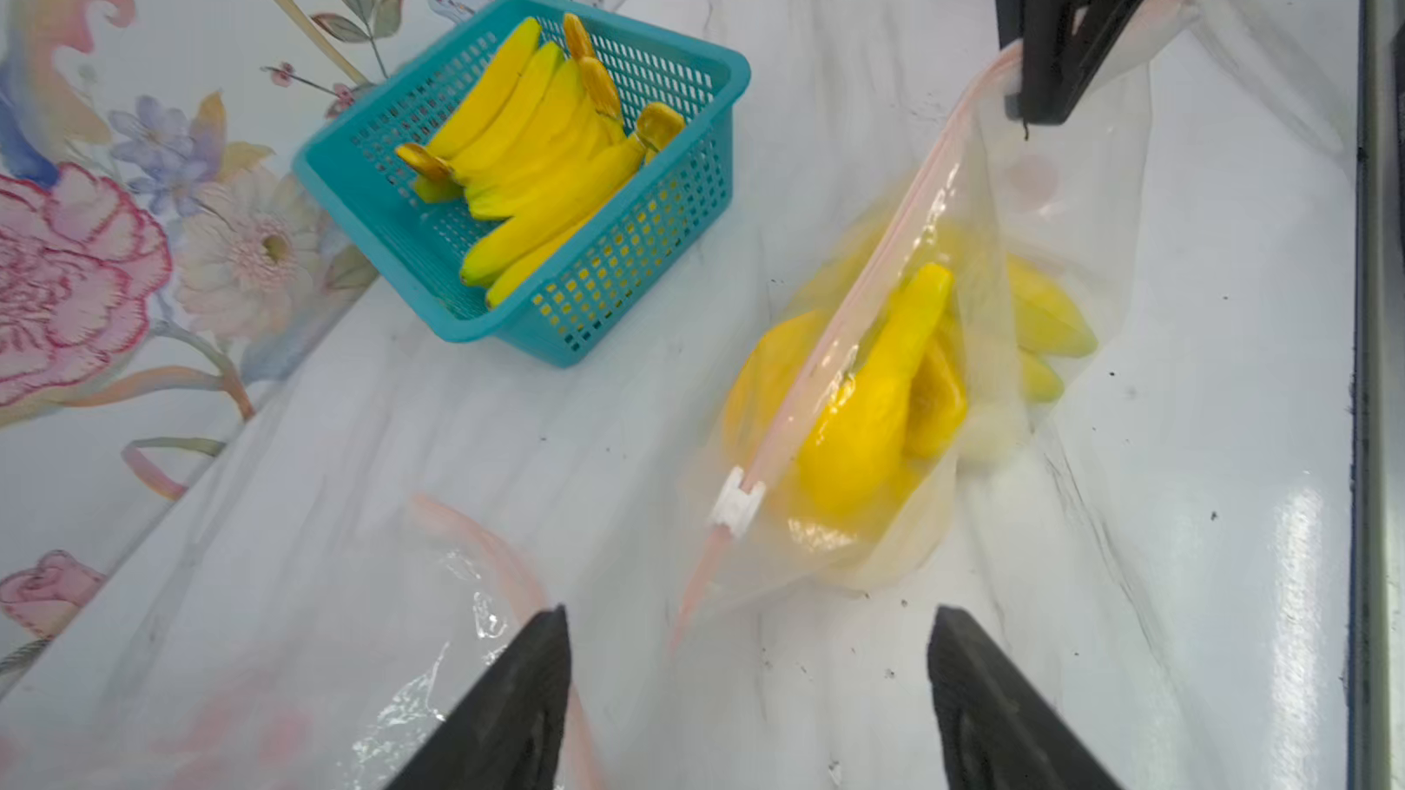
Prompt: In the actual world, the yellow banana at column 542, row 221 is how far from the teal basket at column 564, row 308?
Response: 3.1 inches

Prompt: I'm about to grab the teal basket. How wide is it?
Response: 10.3 inches

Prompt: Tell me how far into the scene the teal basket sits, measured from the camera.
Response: 14.8 inches

